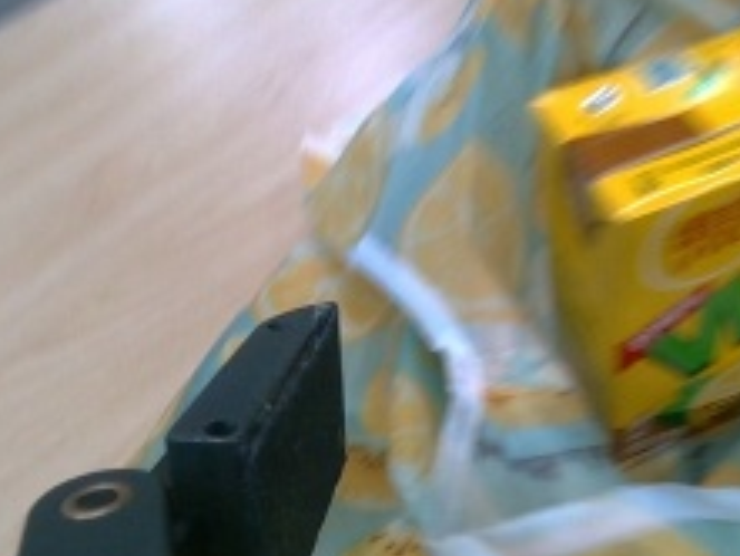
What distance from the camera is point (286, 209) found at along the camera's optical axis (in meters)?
0.306

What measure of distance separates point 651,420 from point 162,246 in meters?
0.207

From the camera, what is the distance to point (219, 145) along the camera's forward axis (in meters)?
0.343

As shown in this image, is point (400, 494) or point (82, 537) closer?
point (82, 537)

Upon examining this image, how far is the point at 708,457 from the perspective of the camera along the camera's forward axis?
195 mm

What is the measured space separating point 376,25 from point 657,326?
0.262 meters

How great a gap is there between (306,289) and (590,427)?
113mm

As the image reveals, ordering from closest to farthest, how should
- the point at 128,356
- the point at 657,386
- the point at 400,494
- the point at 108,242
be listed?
the point at 657,386
the point at 400,494
the point at 128,356
the point at 108,242

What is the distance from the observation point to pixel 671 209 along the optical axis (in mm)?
131

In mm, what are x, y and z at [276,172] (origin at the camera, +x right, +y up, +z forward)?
(-38, 45, 322)

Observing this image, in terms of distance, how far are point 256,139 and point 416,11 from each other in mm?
109

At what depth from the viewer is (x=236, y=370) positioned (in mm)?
86

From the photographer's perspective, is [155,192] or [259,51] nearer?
[155,192]

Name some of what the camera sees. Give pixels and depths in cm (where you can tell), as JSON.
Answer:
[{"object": "bag", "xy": [470, 212]}, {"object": "carton", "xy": [721, 226], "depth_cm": 13.9}]

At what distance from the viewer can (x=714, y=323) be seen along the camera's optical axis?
16.3cm

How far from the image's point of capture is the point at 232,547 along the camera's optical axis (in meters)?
0.072

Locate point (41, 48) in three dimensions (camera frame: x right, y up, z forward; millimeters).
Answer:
(-177, 125, 434)

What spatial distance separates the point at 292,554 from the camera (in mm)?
81
